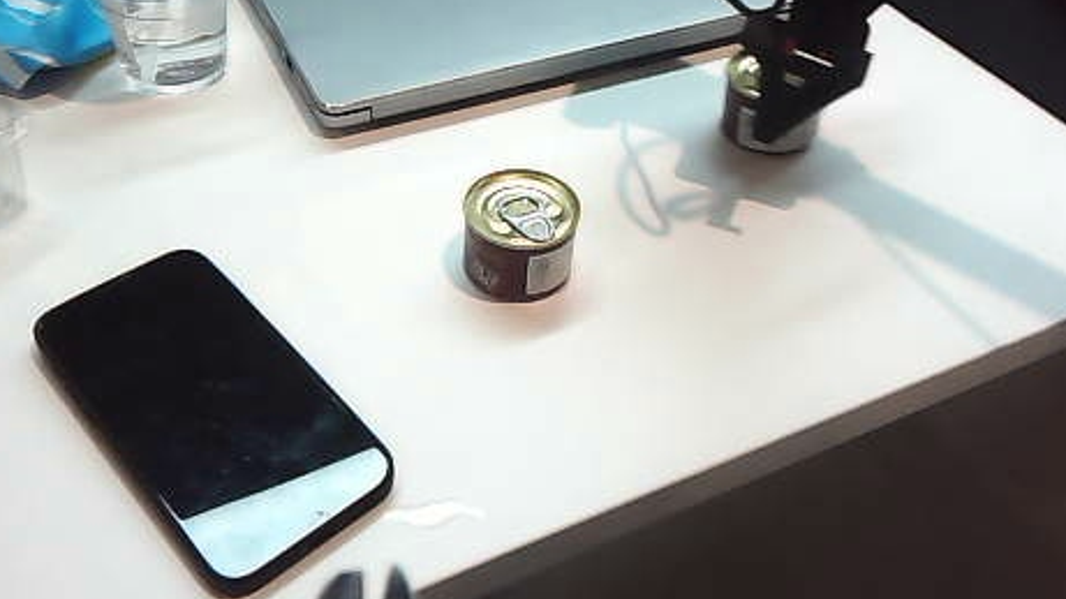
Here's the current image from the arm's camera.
In Hebrew reading order, which of the laptop or the black smartphone would be read last?
1) the black smartphone
2) the laptop
-> 1)
If y increases upward from the bottom of the image, is the y of the laptop minus the y of the black smartphone positive or negative?
1) positive
2) negative
-> 1)
If a scanner swept across the photo starting from its right edge, which would it reach first, the black smartphone or the laptop?
1) the laptop
2) the black smartphone
-> 1)
If rows were numbered upward starting from the bottom edge, which of the black smartphone or the laptop would be in a lower-numbered row?
1) the black smartphone
2) the laptop
-> 1)
Stretching a string straight from the camera to each, which of the laptop or the black smartphone needs less string?
1) the black smartphone
2) the laptop
-> 1)
